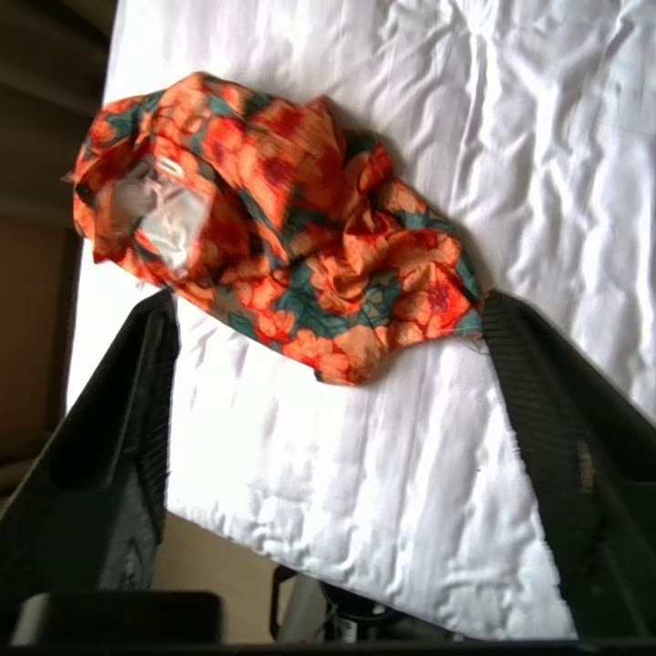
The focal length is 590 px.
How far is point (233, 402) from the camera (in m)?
0.798
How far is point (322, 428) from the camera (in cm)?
73.3
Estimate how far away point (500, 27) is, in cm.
63.5
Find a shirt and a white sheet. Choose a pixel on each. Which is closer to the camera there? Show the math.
Shirt: at (284, 229), depth ≈ 69.7 cm
White sheet: at (611, 181), depth ≈ 58.1 cm
Depths: 58.1 < 69.7
Closer to the camera: white sheet
